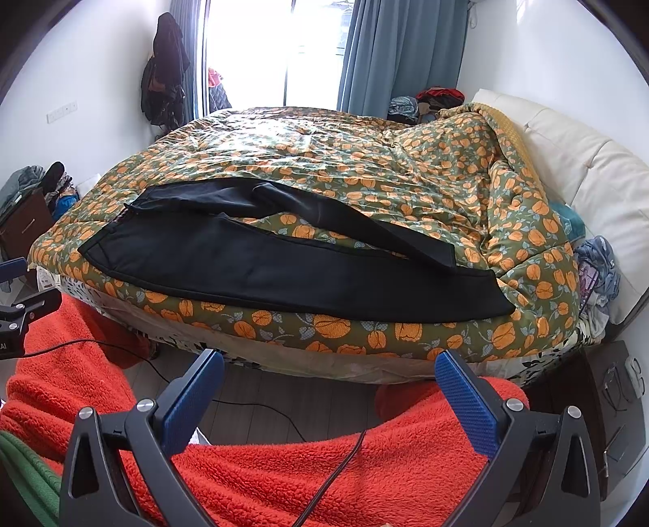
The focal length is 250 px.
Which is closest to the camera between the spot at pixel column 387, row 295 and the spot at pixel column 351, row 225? The spot at pixel column 387, row 295
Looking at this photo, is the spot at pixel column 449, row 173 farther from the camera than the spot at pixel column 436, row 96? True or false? False
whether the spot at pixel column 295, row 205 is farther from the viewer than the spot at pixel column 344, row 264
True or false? True
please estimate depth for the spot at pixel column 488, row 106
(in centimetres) 81.2 centimetres
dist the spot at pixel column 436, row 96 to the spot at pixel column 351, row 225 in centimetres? 223.9 centimetres
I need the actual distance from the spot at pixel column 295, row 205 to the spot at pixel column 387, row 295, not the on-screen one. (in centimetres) 29.4 centimetres
